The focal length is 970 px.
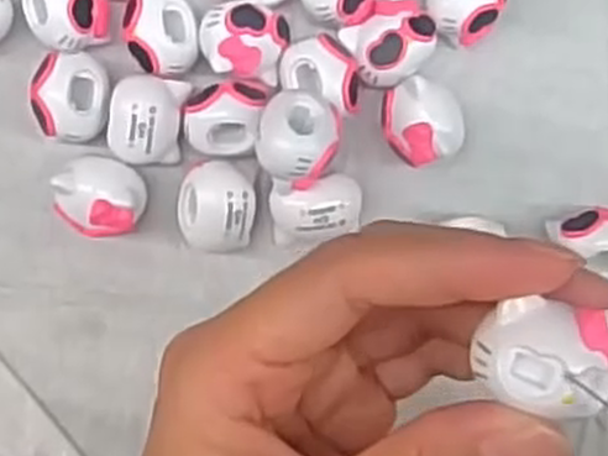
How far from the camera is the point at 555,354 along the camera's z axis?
17.0 centimetres

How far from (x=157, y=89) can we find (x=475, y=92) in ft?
0.312

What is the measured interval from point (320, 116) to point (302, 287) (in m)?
0.089

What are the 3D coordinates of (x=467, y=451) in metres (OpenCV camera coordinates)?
(0.029, 0.039, 0.174)

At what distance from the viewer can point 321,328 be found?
0.583 ft

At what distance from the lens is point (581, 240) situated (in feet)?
0.895

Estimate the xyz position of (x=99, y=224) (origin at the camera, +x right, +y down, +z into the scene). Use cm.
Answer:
(-5.7, -0.1, 26.8)

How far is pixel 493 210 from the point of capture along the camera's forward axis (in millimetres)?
288

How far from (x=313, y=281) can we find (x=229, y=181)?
0.317 feet

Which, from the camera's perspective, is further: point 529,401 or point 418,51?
point 418,51

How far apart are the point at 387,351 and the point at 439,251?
0.159 feet

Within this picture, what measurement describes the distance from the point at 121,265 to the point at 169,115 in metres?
0.047

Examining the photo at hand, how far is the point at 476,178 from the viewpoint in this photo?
288 millimetres

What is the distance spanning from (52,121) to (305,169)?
73 millimetres

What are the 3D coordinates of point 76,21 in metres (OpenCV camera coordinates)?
(-0.064, -0.057, 0.265)

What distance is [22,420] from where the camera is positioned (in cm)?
27.6

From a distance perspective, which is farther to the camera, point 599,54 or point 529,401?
point 599,54

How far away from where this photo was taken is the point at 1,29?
272mm

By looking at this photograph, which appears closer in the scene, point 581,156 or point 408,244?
point 408,244

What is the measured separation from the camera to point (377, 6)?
0.909 ft

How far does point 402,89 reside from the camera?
27.5 centimetres
